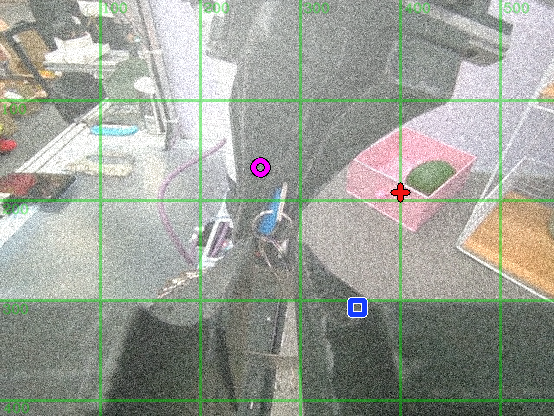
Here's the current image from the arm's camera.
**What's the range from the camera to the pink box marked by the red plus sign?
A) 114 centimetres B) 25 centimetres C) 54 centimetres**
C) 54 centimetres

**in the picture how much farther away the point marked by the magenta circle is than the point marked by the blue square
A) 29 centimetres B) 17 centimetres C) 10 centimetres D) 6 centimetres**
D) 6 centimetres

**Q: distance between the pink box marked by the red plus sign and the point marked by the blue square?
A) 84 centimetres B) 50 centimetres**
B) 50 centimetres

